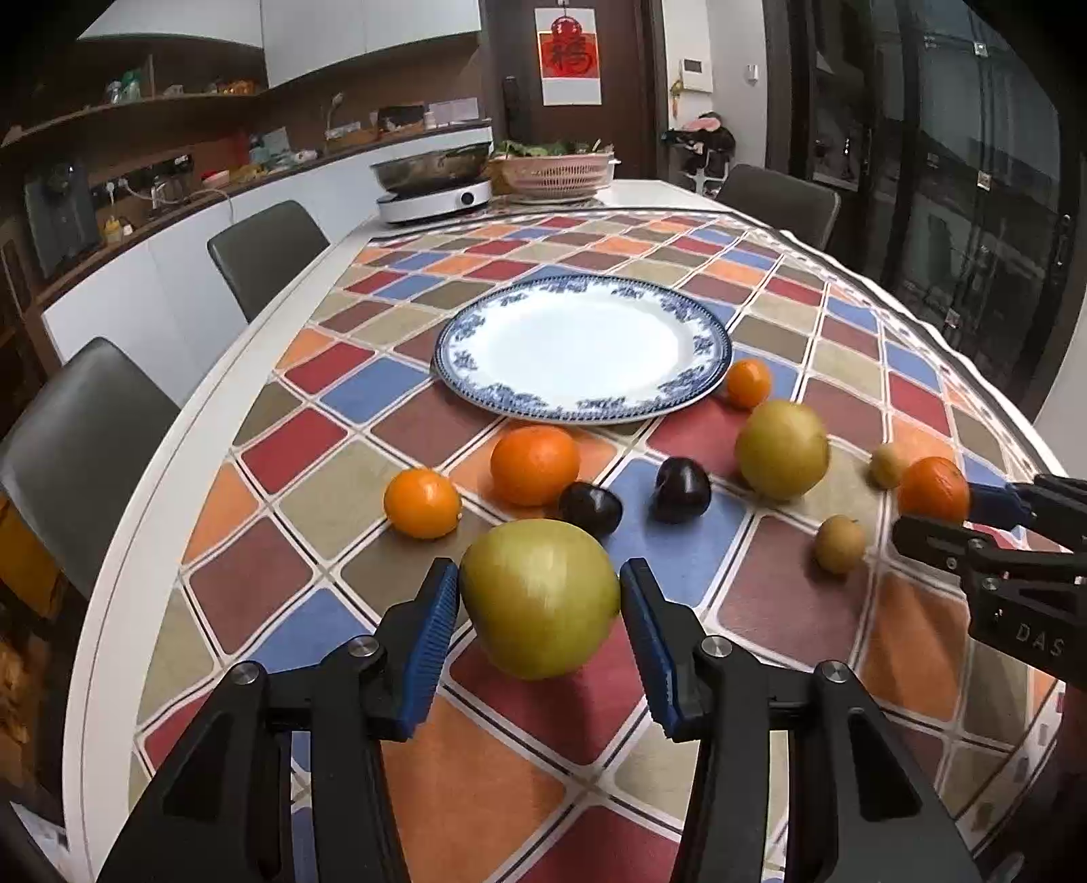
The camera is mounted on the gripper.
Can I get the width of the large yellow-green round pear at x=541, y=598? Give it in meters.
0.041
Where along the depth axis is the small orange at x=748, y=382, counting from the camera? Give it in meters.
0.230
What is the direct line distance between the large yellow-green round pear at x=541, y=598 and the checkered multicolour tablecloth at x=680, y=544? Give it in meters.
0.106
Guess how far the checkered multicolour tablecloth at x=680, y=544 is from the lens. Give it in meters.
0.181
